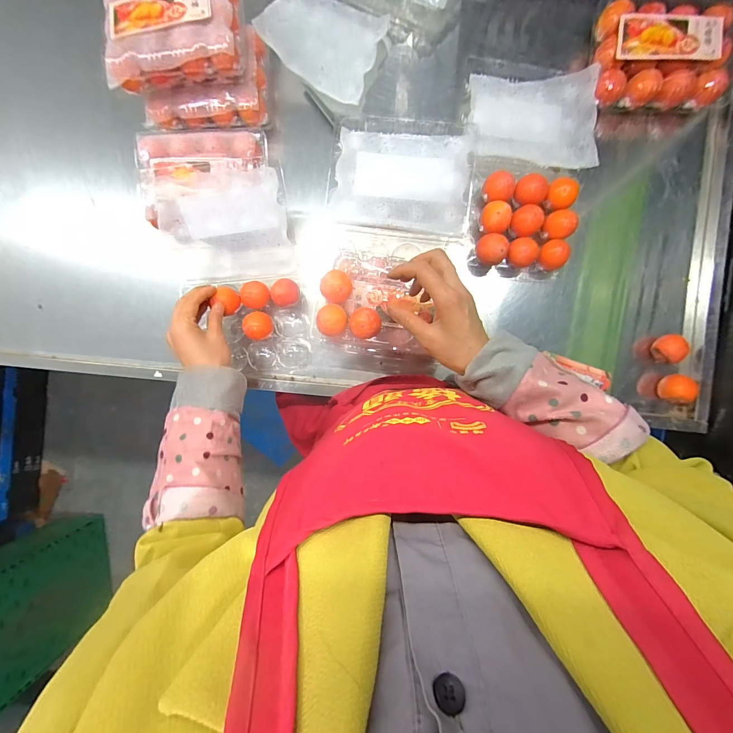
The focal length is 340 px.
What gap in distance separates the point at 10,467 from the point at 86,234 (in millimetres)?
1289

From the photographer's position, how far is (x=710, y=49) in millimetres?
465

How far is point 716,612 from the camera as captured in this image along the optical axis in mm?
142

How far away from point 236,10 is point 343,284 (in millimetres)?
405

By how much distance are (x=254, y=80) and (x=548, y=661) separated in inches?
27.49

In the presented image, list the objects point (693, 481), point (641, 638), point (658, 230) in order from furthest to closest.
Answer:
point (658, 230) > point (693, 481) > point (641, 638)

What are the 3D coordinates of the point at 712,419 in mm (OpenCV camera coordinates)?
(527, 81, 526)

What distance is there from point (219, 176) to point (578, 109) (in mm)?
541

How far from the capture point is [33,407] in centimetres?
136.5

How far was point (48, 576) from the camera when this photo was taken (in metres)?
1.12

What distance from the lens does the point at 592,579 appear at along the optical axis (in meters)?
0.15

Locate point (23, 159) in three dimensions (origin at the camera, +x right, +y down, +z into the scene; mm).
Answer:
(-581, -351, 584)

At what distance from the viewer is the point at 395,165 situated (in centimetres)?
48.8

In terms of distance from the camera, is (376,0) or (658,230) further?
(658,230)

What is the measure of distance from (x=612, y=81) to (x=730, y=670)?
2.182 ft

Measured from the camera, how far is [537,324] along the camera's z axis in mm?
545

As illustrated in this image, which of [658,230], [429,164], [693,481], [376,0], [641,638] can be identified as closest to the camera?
[641,638]

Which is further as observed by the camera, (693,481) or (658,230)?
(658,230)

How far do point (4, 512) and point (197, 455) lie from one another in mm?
1543

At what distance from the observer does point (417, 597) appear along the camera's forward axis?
0.15 metres

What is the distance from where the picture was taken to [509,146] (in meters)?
0.53

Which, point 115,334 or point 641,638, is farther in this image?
point 115,334

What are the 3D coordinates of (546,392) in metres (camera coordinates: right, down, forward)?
(0.177, 0.026, 0.339)
